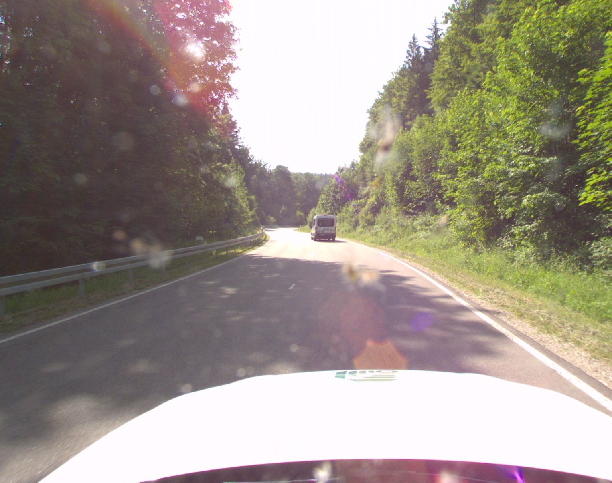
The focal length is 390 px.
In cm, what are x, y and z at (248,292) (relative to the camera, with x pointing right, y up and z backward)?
(-125, -118, -950)

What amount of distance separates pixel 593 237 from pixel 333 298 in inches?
304

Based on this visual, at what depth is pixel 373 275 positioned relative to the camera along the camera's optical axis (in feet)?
37.8

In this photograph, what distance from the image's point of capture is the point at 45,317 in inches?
304

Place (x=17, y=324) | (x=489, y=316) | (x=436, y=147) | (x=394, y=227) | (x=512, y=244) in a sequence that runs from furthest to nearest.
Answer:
(x=394, y=227), (x=436, y=147), (x=512, y=244), (x=17, y=324), (x=489, y=316)

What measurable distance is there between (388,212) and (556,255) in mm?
35885

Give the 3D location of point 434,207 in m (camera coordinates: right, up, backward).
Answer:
(10.81, 2.80, -30.90)

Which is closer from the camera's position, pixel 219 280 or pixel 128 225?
pixel 219 280

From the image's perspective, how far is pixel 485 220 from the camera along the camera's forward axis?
16451 millimetres

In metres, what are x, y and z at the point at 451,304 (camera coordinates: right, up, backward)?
(2.81, -1.18, -7.14)

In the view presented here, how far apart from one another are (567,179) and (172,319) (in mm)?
12011

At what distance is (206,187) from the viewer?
45636 millimetres

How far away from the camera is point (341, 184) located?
7339 cm

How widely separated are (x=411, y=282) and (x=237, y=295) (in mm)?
4427

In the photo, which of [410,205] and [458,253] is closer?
[458,253]

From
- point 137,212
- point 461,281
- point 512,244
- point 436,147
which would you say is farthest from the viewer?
point 436,147

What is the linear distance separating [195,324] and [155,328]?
560 millimetres

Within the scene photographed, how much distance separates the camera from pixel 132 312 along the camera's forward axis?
309 inches

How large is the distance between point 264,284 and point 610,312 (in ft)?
25.7

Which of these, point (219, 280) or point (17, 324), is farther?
point (219, 280)

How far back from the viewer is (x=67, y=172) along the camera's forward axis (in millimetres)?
16456

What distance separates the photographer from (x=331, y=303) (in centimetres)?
772

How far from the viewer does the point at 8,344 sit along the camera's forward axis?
6091mm
